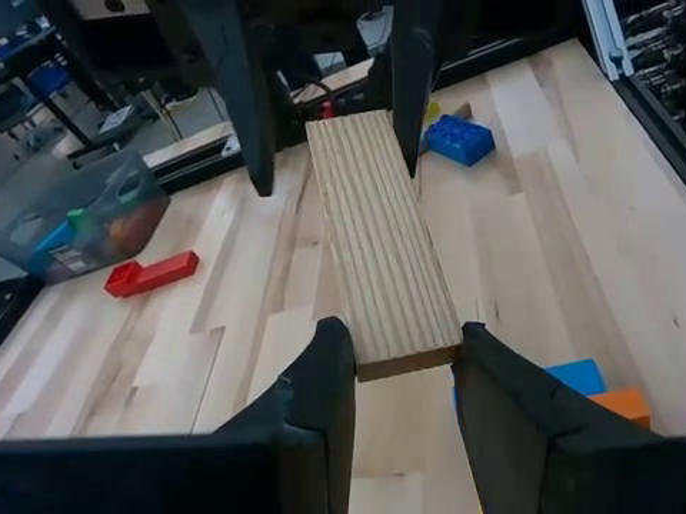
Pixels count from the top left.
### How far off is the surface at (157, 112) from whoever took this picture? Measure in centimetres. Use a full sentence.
The distance between the lens and the surface at (157, 112) is 421.5 cm.

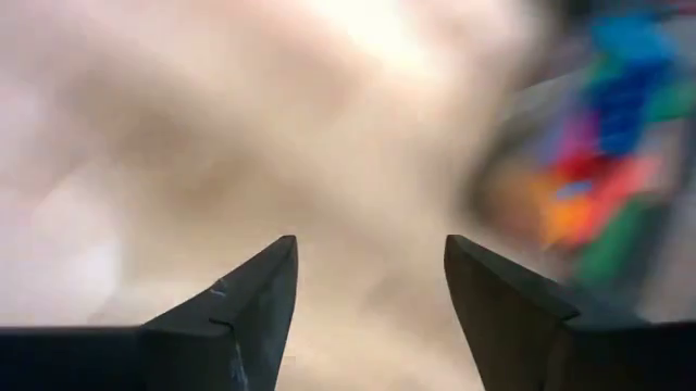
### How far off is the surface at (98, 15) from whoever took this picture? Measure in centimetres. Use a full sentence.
The distance between the lens and the surface at (98, 15) is 16.5 cm.

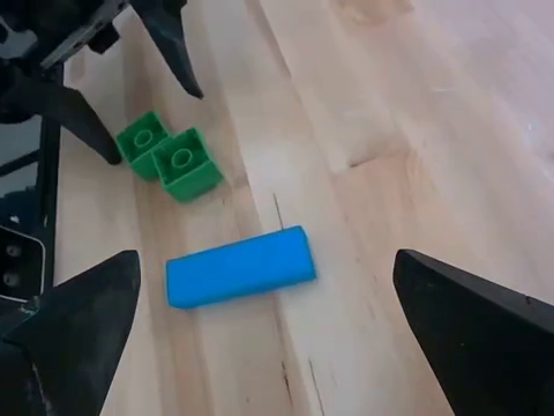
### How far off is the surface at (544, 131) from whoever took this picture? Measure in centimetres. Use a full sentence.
The distance between the lens and the surface at (544, 131) is 19.2 cm.

